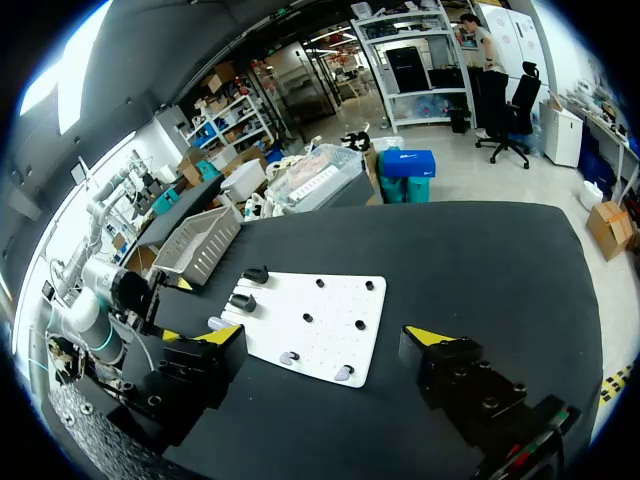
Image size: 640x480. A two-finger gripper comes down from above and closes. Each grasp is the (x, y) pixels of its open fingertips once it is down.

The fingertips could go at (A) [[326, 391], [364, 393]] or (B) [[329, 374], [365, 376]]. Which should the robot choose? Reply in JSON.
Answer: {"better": "B", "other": "slips"}

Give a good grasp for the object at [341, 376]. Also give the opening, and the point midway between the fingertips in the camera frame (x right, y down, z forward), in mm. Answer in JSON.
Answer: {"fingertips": [[339, 390], [353, 360]], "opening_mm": 41, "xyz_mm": [26, 147, 216]}

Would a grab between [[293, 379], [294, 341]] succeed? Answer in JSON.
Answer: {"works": true}

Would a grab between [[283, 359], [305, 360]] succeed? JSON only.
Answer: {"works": true}

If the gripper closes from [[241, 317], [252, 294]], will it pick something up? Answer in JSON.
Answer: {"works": true}

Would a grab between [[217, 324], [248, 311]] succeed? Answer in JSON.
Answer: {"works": false, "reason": "finger_hits_object"}

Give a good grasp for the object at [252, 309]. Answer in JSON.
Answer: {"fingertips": [[231, 311], [265, 296]]}

